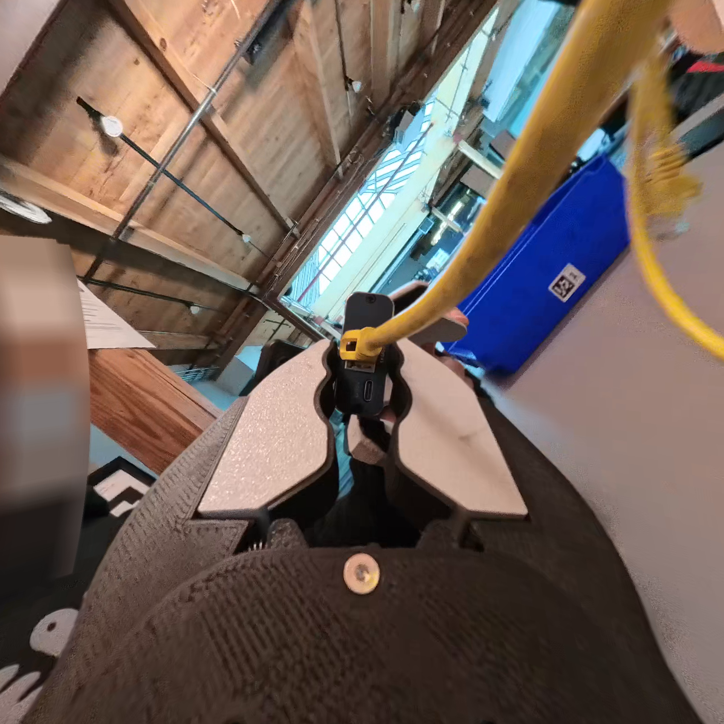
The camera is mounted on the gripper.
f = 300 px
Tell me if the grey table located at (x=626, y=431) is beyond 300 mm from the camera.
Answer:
no
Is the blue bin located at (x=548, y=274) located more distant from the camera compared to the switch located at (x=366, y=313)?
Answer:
yes
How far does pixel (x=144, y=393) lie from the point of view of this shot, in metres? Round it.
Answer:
0.81 m from the camera.
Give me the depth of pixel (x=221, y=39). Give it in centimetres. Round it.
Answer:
Approximately 246 cm.
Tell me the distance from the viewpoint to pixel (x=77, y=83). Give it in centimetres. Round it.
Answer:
Pixel (x=77, y=83) sits about 198 cm away.
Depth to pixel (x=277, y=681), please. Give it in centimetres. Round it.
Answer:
Approximately 4 cm.
